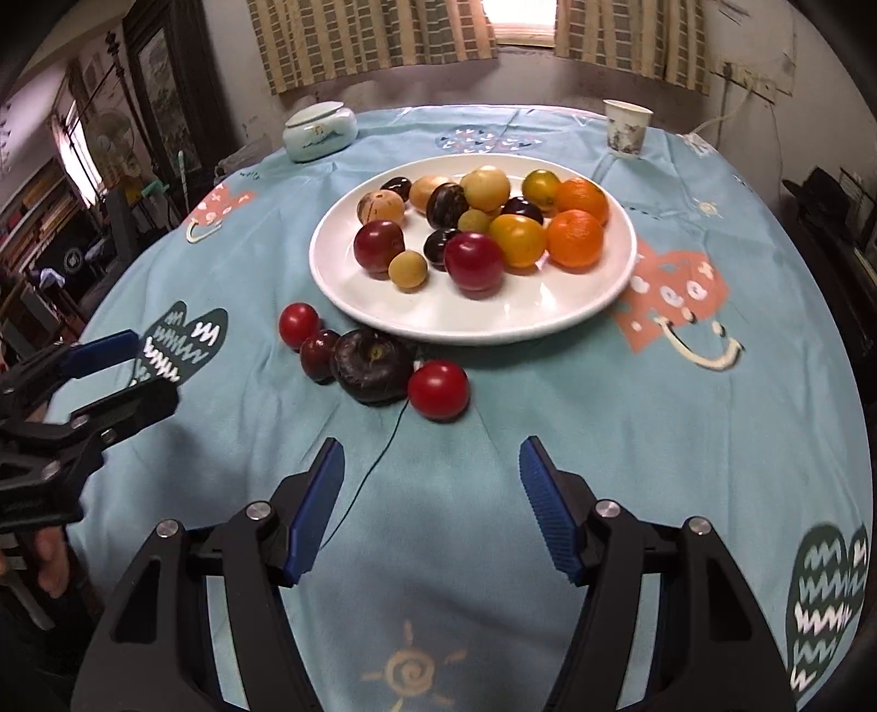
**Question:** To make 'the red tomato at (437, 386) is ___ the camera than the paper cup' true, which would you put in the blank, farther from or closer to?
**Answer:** Closer to

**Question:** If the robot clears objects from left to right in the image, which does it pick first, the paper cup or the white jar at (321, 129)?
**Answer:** The white jar

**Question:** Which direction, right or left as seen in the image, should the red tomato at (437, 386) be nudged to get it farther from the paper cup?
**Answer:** Left

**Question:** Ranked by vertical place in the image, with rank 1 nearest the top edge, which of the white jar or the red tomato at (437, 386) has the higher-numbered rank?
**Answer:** The red tomato

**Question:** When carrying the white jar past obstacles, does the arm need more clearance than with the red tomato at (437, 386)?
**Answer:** Yes

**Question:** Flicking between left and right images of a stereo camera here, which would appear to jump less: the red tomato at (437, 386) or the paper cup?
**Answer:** The paper cup

